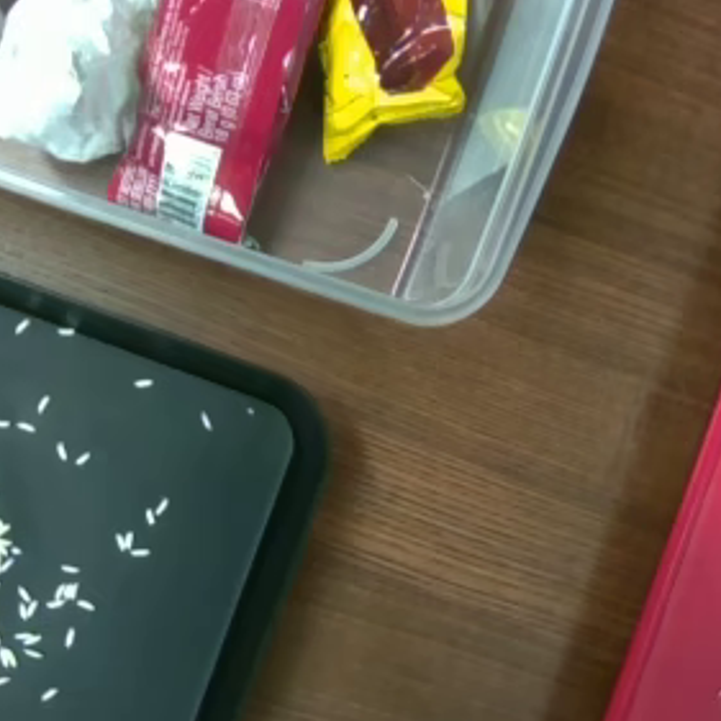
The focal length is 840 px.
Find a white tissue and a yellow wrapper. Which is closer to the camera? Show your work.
White tissue: at (55, 88), depth ≈ 23.8 cm
Yellow wrapper: at (391, 50), depth ≈ 26.5 cm
Comparison: 23.8 < 26.5
Closer to the camera: white tissue
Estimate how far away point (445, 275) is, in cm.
26.2
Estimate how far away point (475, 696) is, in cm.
31.2
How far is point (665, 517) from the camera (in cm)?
31.9
